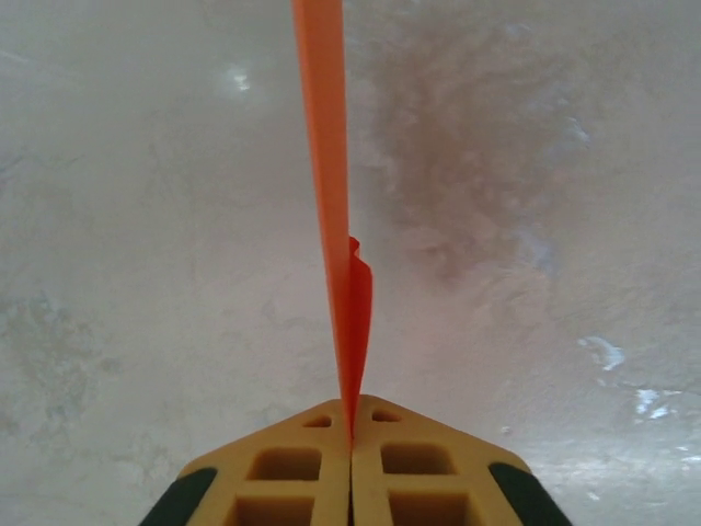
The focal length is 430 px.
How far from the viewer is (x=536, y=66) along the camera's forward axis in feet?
0.497

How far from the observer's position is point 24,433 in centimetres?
33.5

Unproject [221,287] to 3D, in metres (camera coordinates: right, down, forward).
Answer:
(-0.066, 0.015, 0.228)

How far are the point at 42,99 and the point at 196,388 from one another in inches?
8.54

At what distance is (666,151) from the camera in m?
0.138

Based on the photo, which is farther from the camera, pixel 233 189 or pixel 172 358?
pixel 172 358

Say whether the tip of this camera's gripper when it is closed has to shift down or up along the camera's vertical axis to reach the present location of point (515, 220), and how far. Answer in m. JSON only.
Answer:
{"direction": "up", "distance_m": 0.049}

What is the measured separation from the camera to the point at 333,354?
20.6 centimetres

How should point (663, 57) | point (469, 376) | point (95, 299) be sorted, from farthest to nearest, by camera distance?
point (95, 299) > point (469, 376) > point (663, 57)

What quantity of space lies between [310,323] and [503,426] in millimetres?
95

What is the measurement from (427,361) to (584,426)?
62 mm

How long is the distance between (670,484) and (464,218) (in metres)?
0.117

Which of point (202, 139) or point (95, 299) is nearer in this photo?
point (202, 139)

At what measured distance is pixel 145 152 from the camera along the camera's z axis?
0.242 meters

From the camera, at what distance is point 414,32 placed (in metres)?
0.169

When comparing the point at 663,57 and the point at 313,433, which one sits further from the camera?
the point at 663,57

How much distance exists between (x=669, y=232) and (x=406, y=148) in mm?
97

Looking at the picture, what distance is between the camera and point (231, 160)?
216mm

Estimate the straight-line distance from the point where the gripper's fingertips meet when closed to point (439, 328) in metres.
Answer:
0.092

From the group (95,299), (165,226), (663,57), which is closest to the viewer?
(663,57)

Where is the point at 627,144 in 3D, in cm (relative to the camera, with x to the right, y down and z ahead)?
(9.5, -3.9, 14.2)

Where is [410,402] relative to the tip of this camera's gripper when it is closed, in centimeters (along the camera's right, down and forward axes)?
(2.7, 2.8, 9.3)

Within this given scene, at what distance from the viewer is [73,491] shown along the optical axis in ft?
1.028

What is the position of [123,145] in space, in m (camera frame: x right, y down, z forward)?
(-0.131, -0.068, 0.250)

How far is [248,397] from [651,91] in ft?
0.716

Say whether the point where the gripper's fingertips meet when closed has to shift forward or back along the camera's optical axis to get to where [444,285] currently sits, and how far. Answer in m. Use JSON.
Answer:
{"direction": "forward", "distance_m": 0.081}

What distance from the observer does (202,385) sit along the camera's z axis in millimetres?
242
